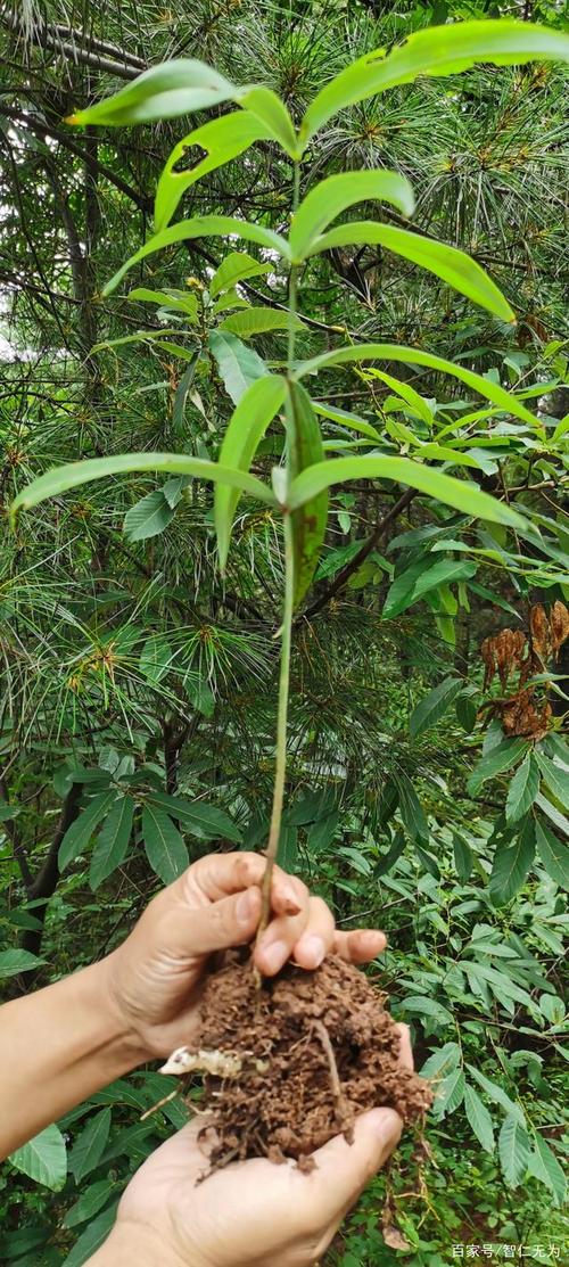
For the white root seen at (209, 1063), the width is 13 millimetres.
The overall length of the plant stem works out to 464 millimetres.
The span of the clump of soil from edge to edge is 130 millimetres.
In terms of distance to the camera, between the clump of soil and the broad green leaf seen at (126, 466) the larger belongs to the clump of soil.
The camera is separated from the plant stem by 619 millimetres.
